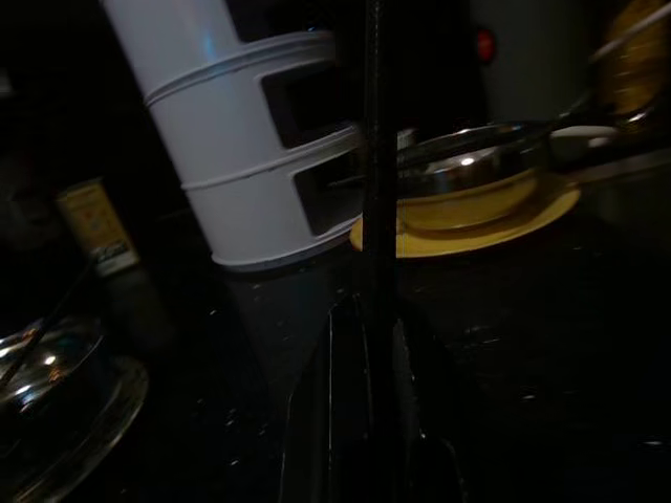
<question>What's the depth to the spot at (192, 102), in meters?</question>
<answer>approx. 0.420 m</answer>
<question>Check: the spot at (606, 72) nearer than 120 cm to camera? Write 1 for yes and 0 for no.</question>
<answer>1</answer>
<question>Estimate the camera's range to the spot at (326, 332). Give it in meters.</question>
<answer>approx. 0.085 m</answer>
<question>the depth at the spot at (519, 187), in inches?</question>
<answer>approx. 13.7 in</answer>
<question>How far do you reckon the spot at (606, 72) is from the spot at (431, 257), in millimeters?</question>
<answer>approx. 381 mm</answer>
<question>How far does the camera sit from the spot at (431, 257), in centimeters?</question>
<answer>approx. 35.5 cm</answer>
